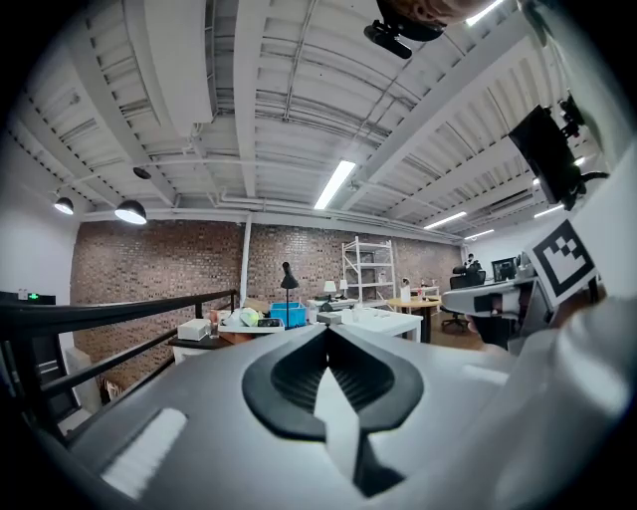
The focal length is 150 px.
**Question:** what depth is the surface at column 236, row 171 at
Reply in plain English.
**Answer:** Its depth is about 2.22 m.

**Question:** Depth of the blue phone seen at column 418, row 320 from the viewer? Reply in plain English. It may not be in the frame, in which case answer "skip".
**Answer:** skip

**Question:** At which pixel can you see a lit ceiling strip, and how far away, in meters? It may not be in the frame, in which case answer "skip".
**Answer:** column 337, row 185, 1.96 m

